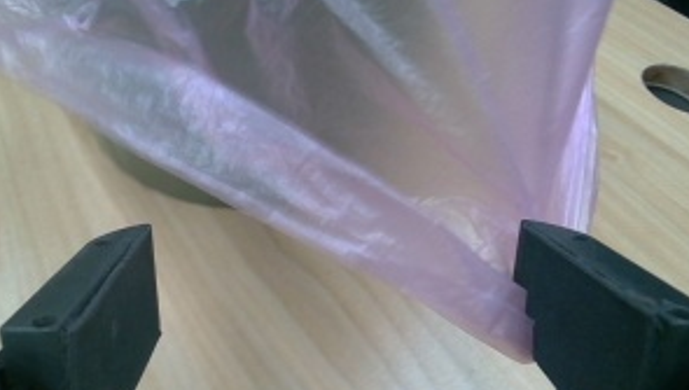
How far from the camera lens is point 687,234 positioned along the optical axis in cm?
26.7

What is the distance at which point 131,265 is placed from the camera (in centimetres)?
8.2

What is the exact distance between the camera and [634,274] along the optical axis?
0.08 meters

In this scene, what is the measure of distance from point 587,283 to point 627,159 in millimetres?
246

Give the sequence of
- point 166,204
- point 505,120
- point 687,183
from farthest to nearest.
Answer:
1. point 687,183
2. point 166,204
3. point 505,120

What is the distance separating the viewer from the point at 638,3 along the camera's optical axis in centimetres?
41.5

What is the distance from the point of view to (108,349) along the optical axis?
0.07 m

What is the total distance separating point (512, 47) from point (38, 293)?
115 millimetres

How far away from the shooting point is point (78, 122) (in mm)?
251

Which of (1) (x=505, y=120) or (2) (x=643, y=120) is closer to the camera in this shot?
(1) (x=505, y=120)

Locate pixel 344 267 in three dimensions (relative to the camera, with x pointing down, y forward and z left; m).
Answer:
(0.031, 0.220, 0.001)

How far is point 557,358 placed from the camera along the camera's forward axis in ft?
0.29

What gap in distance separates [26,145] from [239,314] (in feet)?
0.46

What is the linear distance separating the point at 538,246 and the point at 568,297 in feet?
0.04

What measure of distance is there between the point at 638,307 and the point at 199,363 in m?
0.15

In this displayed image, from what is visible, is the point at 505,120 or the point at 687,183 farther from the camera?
the point at 687,183

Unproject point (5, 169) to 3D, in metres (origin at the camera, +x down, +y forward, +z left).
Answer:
(-0.013, 0.226, 0.161)

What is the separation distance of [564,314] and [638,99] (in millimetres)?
297

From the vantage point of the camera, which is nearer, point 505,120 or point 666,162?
point 505,120

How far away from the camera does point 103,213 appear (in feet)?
0.72

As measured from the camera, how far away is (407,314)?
211 millimetres

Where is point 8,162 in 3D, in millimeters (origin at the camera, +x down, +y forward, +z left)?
(-16, 229, 161)

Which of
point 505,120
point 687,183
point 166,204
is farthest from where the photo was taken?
point 687,183
